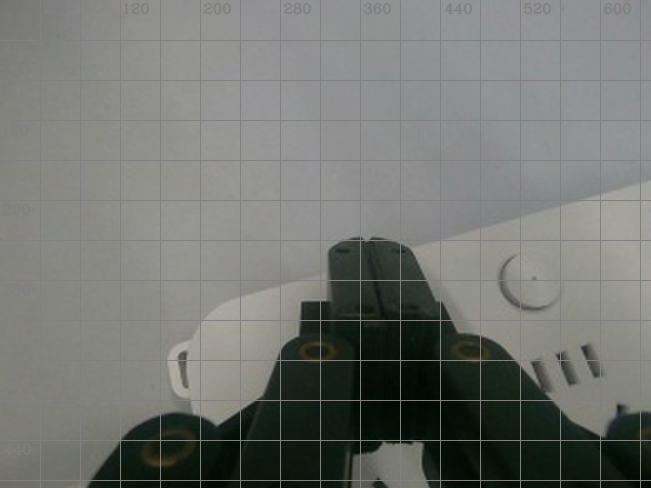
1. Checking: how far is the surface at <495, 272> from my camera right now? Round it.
12 cm
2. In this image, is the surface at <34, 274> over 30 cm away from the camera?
Nope
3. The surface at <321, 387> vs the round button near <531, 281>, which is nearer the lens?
The surface at <321, 387>
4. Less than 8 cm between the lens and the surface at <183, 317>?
Nope
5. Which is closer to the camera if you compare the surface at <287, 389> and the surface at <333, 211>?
The surface at <287, 389>
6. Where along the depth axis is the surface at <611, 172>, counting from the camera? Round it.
16 cm
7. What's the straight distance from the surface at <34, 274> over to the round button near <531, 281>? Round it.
15 cm
